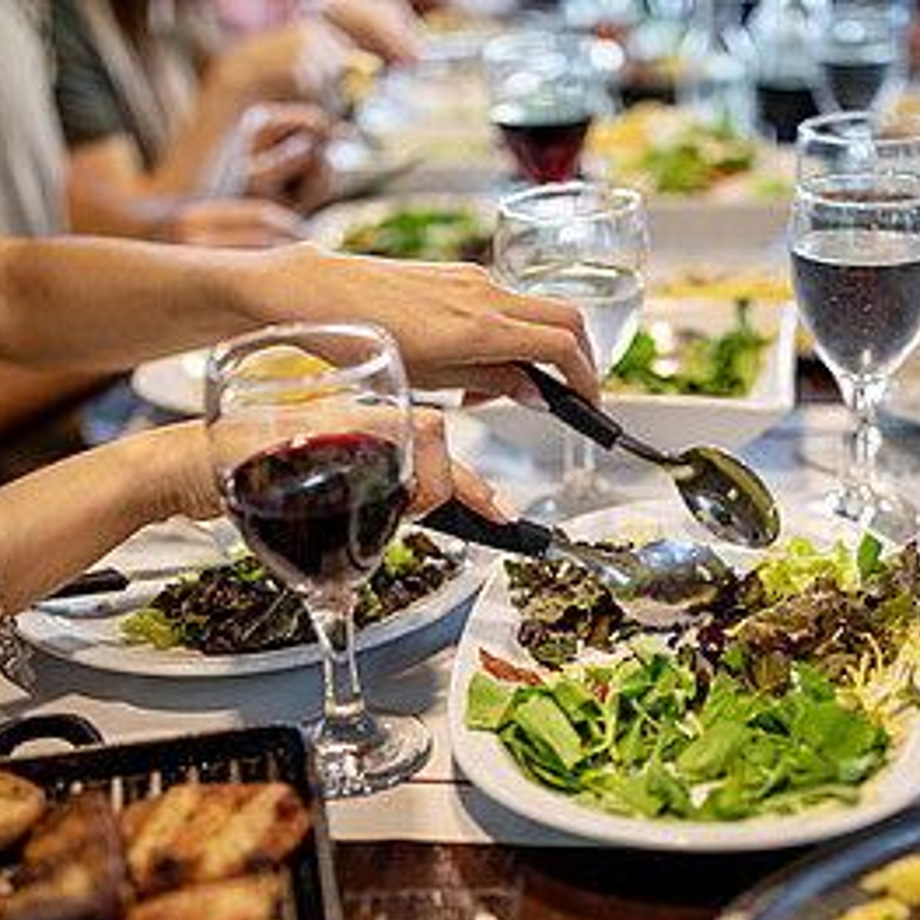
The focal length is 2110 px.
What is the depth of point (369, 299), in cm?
107.9
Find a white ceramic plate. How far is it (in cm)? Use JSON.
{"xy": [659, 830], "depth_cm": 83.2}
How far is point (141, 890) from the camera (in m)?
0.81
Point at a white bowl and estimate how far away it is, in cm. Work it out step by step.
Pixel: (676, 407)
Endpoints: (494, 435), (792, 358)
Size in the image = √((792 - 494)² + (435 - 358)²) = 308 px
Physical size ≈ 17.2 cm
Distance from the camera = focal length · physical size / size in the image = 2110 · 17.2 / 308 = 117.8 cm
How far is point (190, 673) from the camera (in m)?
0.97
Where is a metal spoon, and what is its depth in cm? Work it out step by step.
Pixel: (624, 575)
Endpoints: (418, 519), (715, 592)
Size in the image = √((715 - 418)² + (592 - 519)²) = 306 px
Physical size ≈ 14.6 cm
Distance from the camera = focal length · physical size / size in the image = 2110 · 14.6 / 306 = 100.7 cm
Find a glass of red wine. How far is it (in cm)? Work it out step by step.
Pixel: (323, 508)
Endpoints: (295, 327), (369, 792)
Size in the image = √((369 - 295)² + (792 - 327)²) = 471 px
Physical size ≈ 19.3 cm
Distance from the camera = focal length · physical size / size in the image = 2110 · 19.3 / 471 = 86.5 cm
